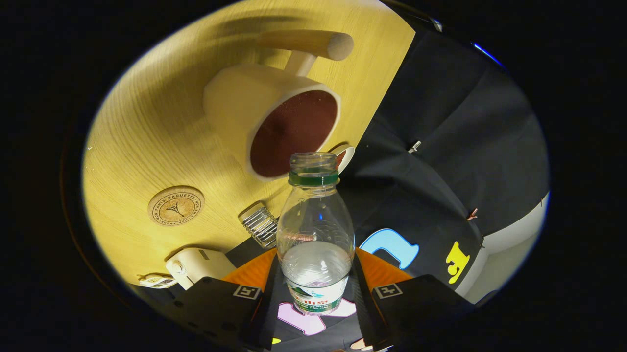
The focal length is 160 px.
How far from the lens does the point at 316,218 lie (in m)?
0.098

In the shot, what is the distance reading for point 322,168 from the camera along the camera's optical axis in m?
0.097

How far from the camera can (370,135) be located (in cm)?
91.7

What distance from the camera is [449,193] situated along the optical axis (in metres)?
0.772

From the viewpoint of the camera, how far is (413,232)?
0.673 m

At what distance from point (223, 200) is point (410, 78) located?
3.387 ft

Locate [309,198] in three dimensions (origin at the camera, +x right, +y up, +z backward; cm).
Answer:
(-0.5, -1.1, -9.9)

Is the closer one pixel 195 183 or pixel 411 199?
pixel 195 183

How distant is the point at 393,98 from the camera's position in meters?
0.738

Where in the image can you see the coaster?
[176,206]

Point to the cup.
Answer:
(267, 118)

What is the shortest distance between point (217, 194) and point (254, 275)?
0.213 metres

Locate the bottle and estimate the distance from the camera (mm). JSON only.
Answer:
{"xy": [315, 229], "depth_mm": 97}

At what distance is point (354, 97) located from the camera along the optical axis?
13.54 inches

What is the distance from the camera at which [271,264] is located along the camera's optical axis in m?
0.105

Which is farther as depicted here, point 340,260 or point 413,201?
point 413,201

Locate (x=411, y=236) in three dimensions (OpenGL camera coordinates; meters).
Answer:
(0.466, -0.311, -0.659)

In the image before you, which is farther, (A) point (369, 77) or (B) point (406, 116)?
(B) point (406, 116)

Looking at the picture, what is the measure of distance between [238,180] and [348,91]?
31.1cm

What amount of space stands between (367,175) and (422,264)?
643 millimetres
